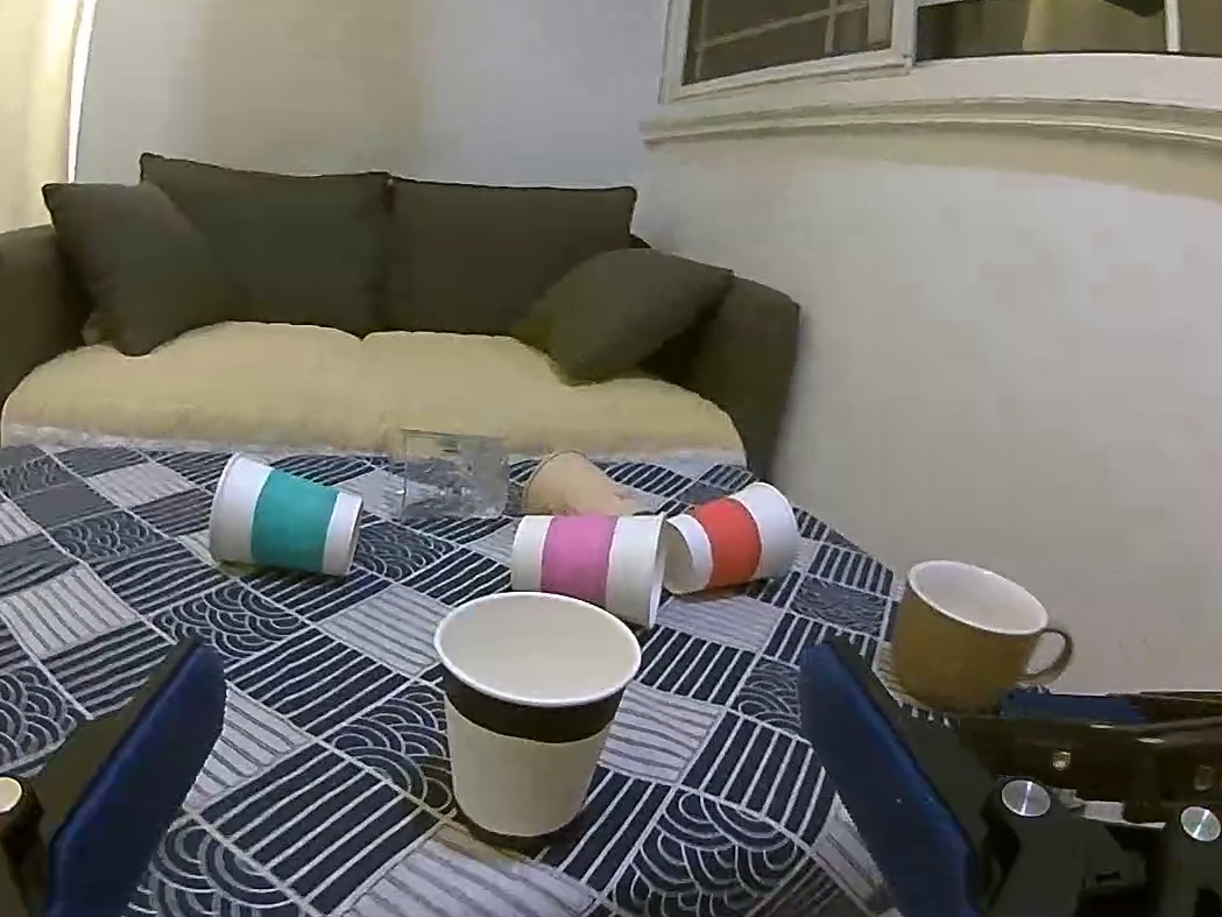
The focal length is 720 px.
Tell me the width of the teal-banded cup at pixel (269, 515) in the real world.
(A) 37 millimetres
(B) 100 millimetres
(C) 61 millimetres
C
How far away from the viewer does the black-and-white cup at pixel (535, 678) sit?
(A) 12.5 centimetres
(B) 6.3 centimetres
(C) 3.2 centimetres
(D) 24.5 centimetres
D
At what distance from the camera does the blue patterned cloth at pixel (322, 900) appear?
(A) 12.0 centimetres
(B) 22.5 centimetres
B
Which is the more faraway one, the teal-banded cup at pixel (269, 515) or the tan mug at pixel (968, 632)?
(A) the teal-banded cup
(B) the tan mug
A
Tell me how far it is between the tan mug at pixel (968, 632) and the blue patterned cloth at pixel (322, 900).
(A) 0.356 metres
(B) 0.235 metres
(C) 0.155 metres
A
